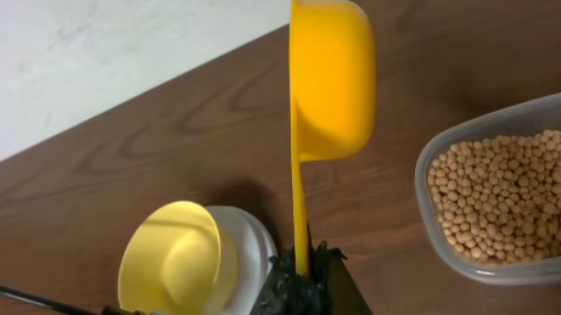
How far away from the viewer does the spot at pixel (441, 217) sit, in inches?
11.0 inches.
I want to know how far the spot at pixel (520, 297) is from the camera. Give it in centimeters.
29.2 centimeters.
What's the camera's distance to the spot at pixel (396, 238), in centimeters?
35.6 centimeters.
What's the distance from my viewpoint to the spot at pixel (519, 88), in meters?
0.362 meters.
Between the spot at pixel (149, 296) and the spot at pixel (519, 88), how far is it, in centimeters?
40.5 centimeters.
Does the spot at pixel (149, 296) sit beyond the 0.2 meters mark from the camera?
Yes.
